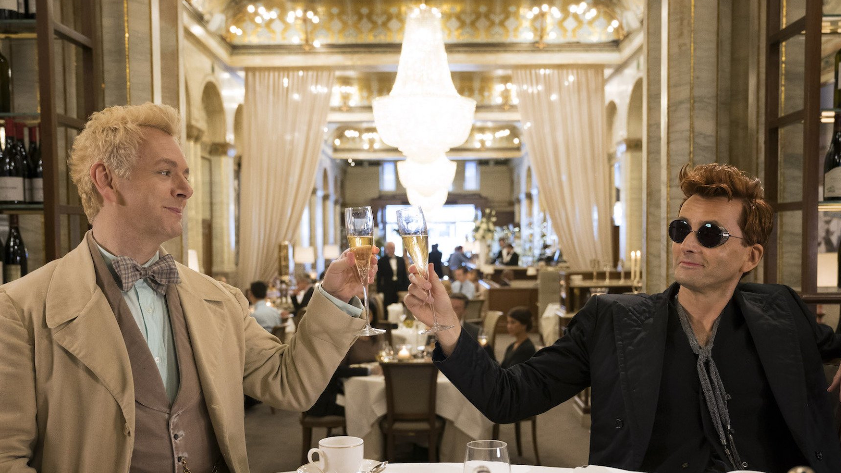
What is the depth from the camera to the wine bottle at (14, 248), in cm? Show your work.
Opposite edges: (15, 214), (15, 279)
Real span across the line of sight ≈ 33.5 cm
Apparent span = 279 − 214 = 65 px
Focal length ≈ 790 px
Distance from the camera = focal length × real span / apparent span = 790 × 33.5 / 65 = 407.2 cm
